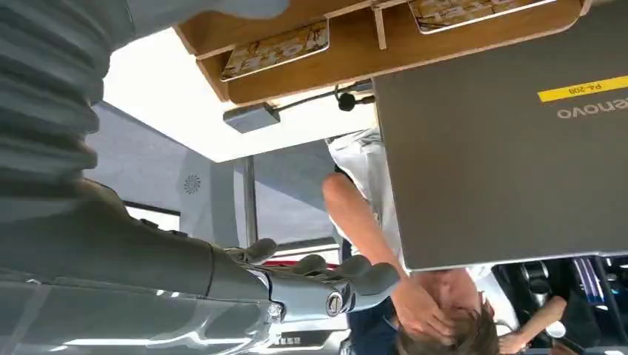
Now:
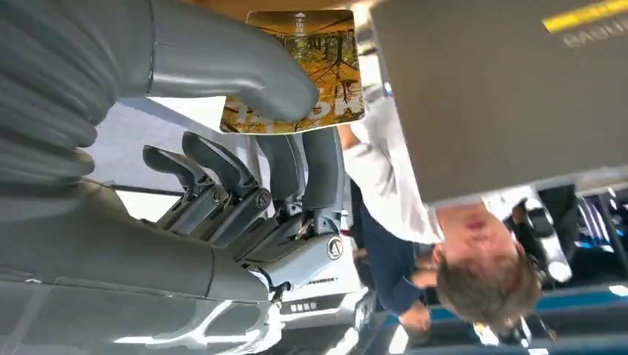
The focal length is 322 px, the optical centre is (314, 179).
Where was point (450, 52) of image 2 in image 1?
[445, 114]
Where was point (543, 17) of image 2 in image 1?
[540, 91]
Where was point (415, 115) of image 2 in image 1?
[406, 173]
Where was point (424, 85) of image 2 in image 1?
[417, 144]
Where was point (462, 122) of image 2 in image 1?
[453, 186]
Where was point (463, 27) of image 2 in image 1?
[460, 90]
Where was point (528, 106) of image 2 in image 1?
[520, 177]
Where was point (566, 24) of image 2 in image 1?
[560, 99]
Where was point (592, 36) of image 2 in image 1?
[583, 111]
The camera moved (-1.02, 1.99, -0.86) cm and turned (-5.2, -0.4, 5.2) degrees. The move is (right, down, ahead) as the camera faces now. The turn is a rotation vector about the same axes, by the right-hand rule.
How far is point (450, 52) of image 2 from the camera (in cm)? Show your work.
Same point in image 1: (445, 114)
Lens distortion: small
With the camera's turn undone = (445, 114) rotated by (5.2, 0.4, -5.2) degrees = (443, 71)
Shift in y = 71 - 52 = 19 px
Pixels from centre = 71 - 179 = -108 px
Depth = (focal length · move down - pixels from centre · move ahead) / shift = (322 · 1.99 - (-108) · (-0.86)) / 19 = (640.78 - 92.88) / 19 = 547.9 / 19 = 28.8 cm
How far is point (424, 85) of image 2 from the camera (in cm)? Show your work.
Same point in image 1: (417, 144)
Lens distortion: small
With the camera's turn undone = (417, 144) rotated by (5.2, 0.4, -5.2) degrees = (416, 104)
Shift in y = 104 - 85 = 19 px
Pixels from centre = 104 - 179 = -75 px
Depth = (focal length · move down - pixels from centre · move ahead) / shift = (322 · 1.99 - (-75) · (-0.86)) / 19 = (640.78 - 64.5) / 19 = 576.28 / 19 = 30.3 cm
